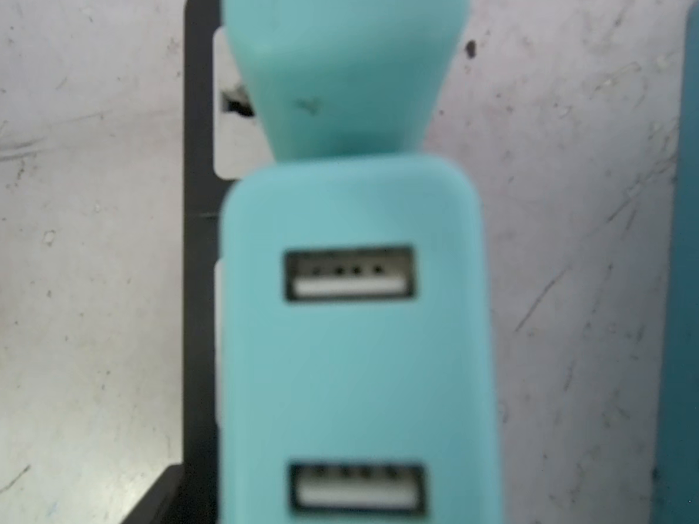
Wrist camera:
Estimate the straight-line distance from the gripper tips to the teal plugs located at column 356, row 378.
Approx. 0.070 metres.

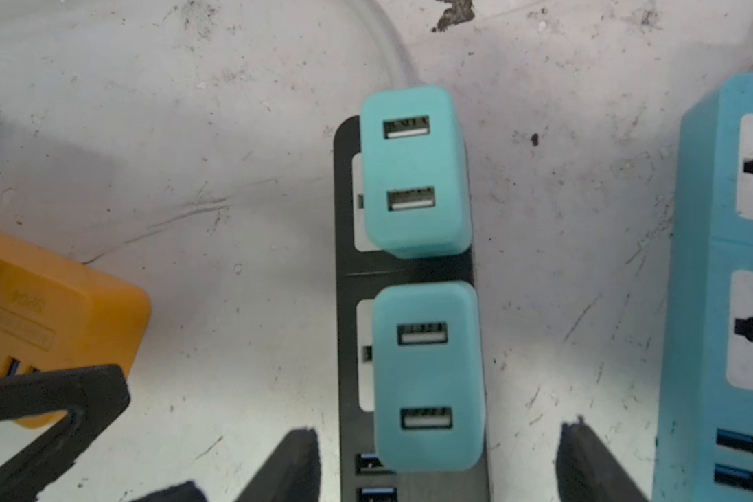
Estimate the straight-line distance from the gripper tips to the orange strip.
Approx. 0.178 metres.

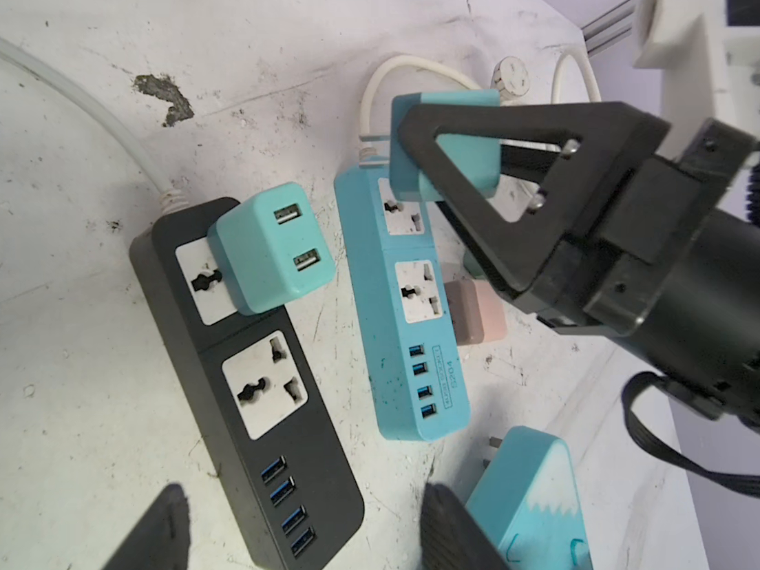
Estimate the straight-line distance from the gripper tips to the blue power strip located at column 414, row 334.
Approx. 0.184 metres.

